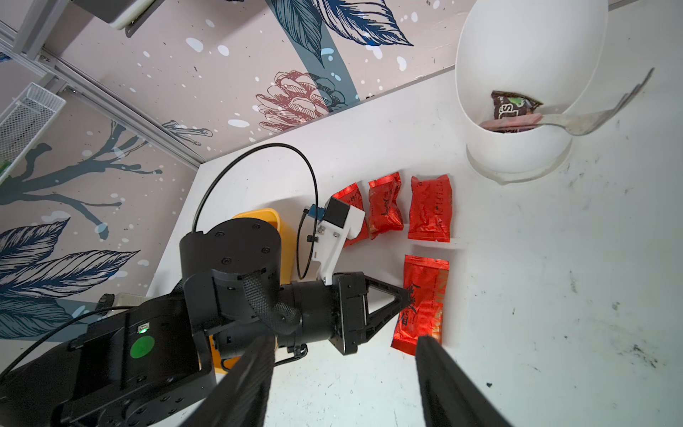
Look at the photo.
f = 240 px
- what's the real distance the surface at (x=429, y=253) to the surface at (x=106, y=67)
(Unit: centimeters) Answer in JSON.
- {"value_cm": 85.5}
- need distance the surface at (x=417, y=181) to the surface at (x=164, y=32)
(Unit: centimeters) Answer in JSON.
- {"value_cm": 61.4}
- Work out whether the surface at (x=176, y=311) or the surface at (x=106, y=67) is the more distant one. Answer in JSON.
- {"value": "surface at (x=106, y=67)"}
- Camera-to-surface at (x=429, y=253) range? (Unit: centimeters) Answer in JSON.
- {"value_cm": 33.2}
